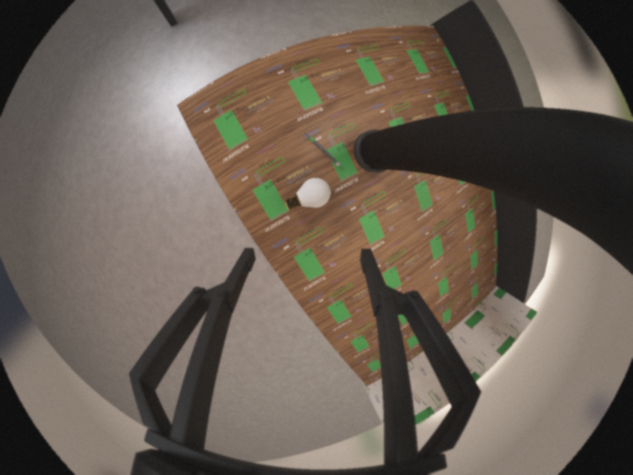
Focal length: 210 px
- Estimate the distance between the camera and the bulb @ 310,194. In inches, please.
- About 14 inches.
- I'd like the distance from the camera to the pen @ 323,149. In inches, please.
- Maybe 15 inches.
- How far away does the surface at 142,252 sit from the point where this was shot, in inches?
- 44 inches.
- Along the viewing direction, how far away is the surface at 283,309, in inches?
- Roughly 58 inches from the viewpoint.
